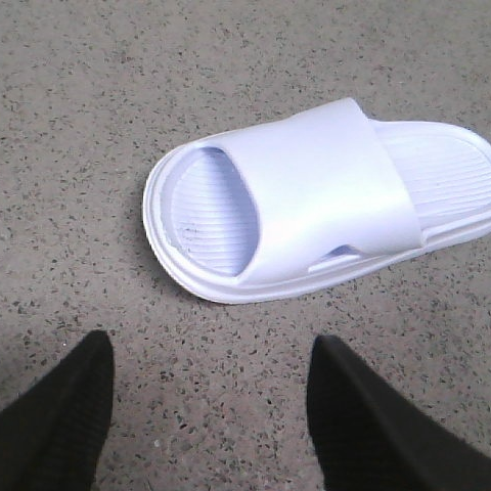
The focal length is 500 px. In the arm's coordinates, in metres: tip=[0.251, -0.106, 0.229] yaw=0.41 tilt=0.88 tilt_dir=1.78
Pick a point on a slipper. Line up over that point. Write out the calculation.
Slipper: at (292, 207)
Spot straight below the gripper: (139, 428)
Gap right in the picture ≈ 0.055 m
Gap up in the picture ≈ 0.093 m
Picture right, in the arm's axes = (cos(yaw), sin(yaw)) = (cos(0.41), sin(0.41)) = (0.917, 0.399)
Picture up, in the arm's axes = (-sin(yaw), cos(yaw)) = (-0.399, 0.917)
Move = gap right × picture right + gap up × picture up = 0.055 × (0.917, 0.399) + 0.093 × (-0.399, 0.917) = (0.013, 0.107) m
Goal = tip + move = (0.251, -0.106) + (0.013, 0.107) = (0.264, 0.001) m
Length of the move = √(0.013² + 0.107²) = 0.108 m
Lined up already (within 0.02 m)? 0.108 ≥ 0.02, so no
